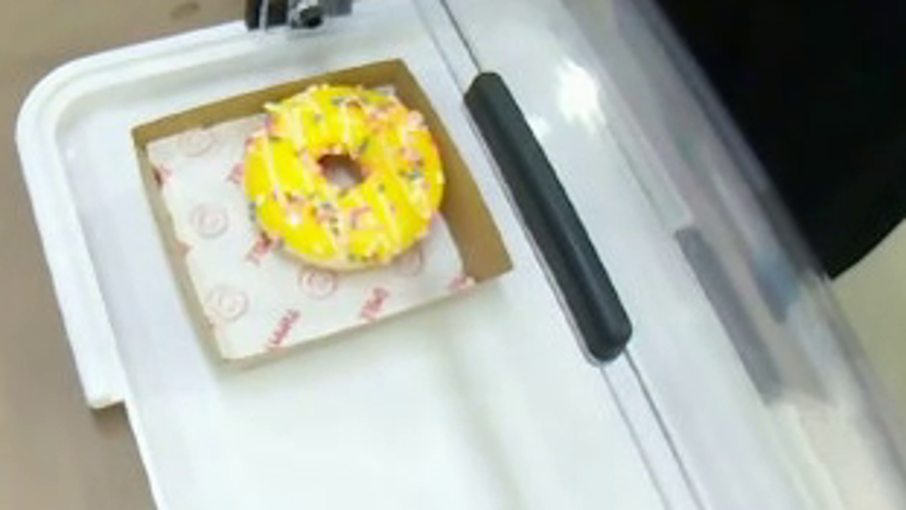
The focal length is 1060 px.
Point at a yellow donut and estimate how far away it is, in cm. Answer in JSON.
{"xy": [333, 225], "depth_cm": 48.0}
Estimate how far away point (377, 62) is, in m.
0.518
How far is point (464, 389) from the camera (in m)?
0.479
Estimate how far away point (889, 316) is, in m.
1.559
